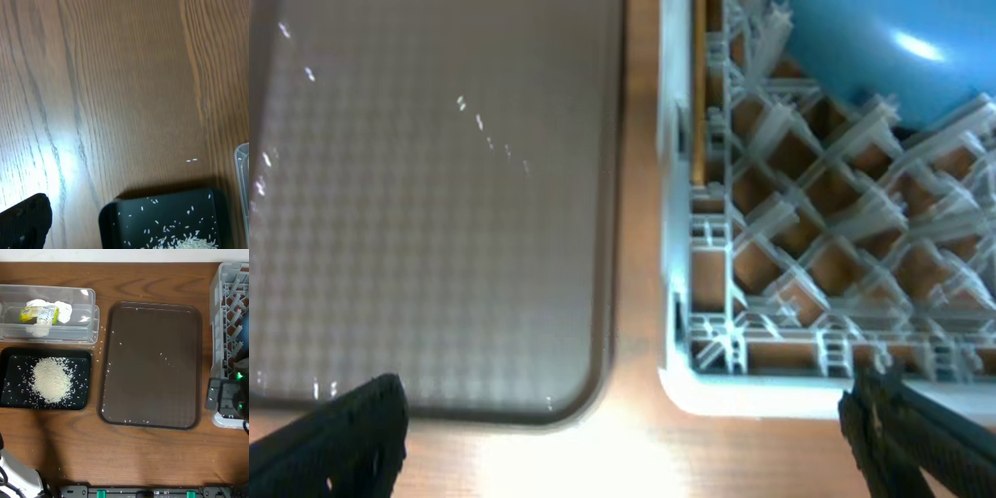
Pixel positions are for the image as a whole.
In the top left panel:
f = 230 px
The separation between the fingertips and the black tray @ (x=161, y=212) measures 28.7 cm.
